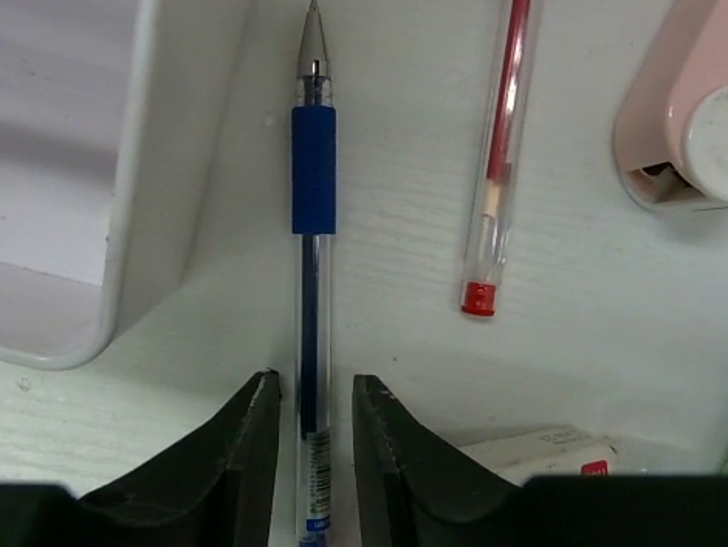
Q: Say the depth of the tray wall at x=157, y=135. Measure in millimeters.
A: About 70 millimeters.
Q: Say the depth of the pink-white roller at x=707, y=104. Measure in millimeters.
A: About 136 millimeters.
Q: Say the depth of the blue pen at x=313, y=244. Measure in millimeters.
A: About 146 millimeters.
Q: Say the depth of the spot at x=713, y=182. Measure in millimeters.
A: About 136 millimeters.
Q: Say the depth of the white eraser at x=536, y=453. Measure in millimeters.
A: About 145 millimeters.
Q: Say the depth of the spot at x=504, y=178. Measure in millimeters.
A: About 153 millimeters.
Q: distance camera the red pen at x=508, y=120
Measure in millimeters.
A: About 153 millimeters.
Q: Taking 10 millimeters as the threshold, is the spot at x=680, y=509 beyond it from the camera?
A: Yes.
